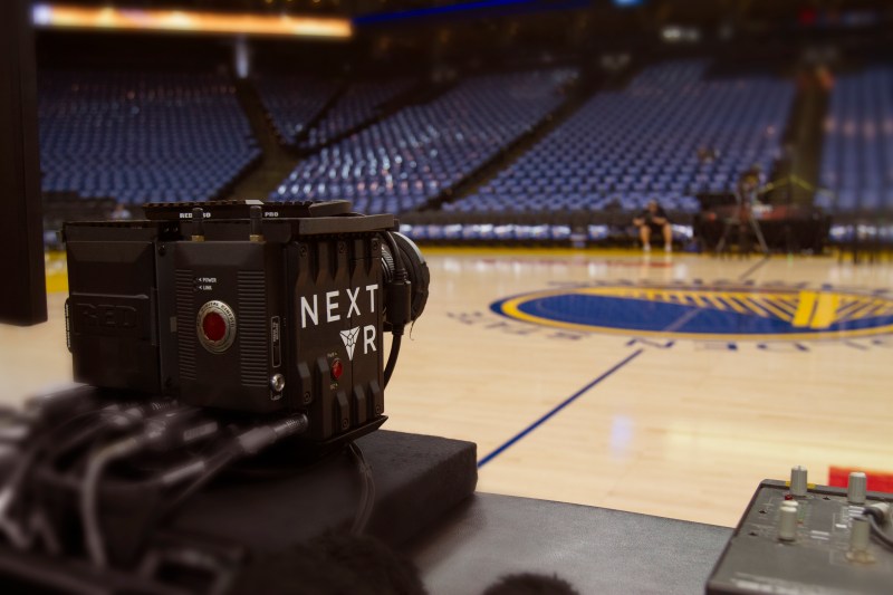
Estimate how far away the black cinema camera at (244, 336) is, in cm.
45.7
